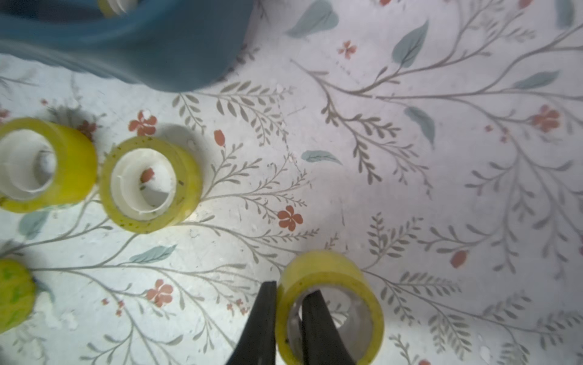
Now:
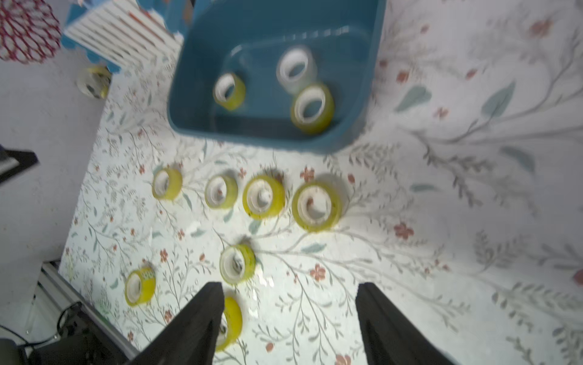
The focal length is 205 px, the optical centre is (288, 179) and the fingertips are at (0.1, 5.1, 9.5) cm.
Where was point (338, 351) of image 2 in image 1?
out of view
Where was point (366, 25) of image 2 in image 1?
out of view
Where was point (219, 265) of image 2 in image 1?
out of view
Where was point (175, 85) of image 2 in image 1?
out of view
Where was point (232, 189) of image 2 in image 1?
out of view
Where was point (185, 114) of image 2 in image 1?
out of view
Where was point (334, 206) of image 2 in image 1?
[182, 184]
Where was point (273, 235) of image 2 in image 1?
[75, 237]
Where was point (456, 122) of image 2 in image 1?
[364, 66]
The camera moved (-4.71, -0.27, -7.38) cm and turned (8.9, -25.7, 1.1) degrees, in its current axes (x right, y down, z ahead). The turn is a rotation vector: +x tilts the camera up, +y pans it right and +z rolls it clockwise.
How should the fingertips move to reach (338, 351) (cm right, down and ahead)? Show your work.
In image 1: out of view, so can't triangulate
Depth ≈ 18.7 cm
Right of the camera ≈ 4.6 cm
Down from the camera ≈ 14.7 cm
From the fingertips = (right, down, depth) − fingertips = (4.6, 14.7, 18.7) − (0.1, 5.1, 9.5) = (4.5, 9.6, 9.2) cm
Is that point where the fingertips would close? no
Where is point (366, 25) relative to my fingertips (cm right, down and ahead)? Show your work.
In image 1: out of view, so can't triangulate
Depth ≈ 21.7 cm
Right of the camera ≈ 8.2 cm
Down from the camera ≈ -15.2 cm
From the fingertips = (right, down, depth) − fingertips = (8.2, -15.2, 21.7) − (0.1, 5.1, 9.5) = (8.1, -20.3, 12.2) cm
Is that point where the fingertips would close? no
